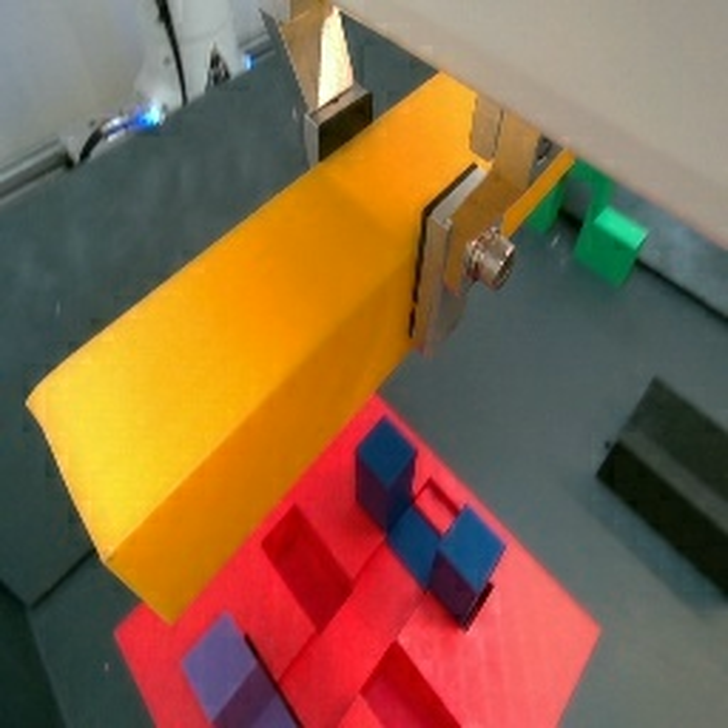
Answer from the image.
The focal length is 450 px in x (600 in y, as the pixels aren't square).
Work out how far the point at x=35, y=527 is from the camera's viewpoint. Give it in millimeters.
~351mm.

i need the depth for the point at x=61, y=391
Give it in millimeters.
~92mm.

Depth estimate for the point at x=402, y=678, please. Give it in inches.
~12.3in.

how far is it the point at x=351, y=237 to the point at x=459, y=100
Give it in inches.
~2.4in.

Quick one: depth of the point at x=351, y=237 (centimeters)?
~11.5cm.

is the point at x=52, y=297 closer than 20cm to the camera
No.

